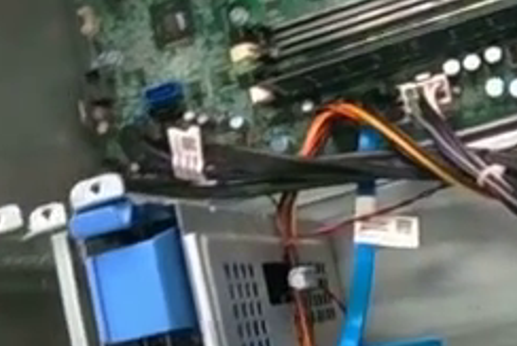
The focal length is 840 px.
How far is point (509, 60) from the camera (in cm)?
34.8
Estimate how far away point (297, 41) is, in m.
0.375
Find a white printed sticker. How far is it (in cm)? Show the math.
Pixel: (380, 230)
Edge pixels: (354, 231), (418, 231)
Size in pixels = 418 - 354 = 64 px
Real size ≈ 2.5 cm
Depth = focal length * real size / size in pixels = 840 * 2.5 / 64 = 32.8 cm
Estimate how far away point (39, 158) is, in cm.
35.2
